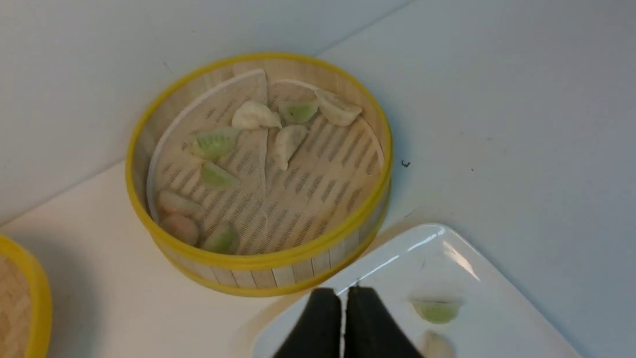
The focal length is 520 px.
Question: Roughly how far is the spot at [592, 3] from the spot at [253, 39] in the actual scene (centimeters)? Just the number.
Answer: 48

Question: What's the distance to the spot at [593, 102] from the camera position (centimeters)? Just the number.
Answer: 62

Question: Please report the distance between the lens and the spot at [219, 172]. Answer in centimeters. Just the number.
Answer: 54

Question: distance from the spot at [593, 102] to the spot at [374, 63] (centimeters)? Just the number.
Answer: 27

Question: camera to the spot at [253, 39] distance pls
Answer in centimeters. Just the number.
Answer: 62

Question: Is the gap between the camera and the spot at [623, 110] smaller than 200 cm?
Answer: Yes

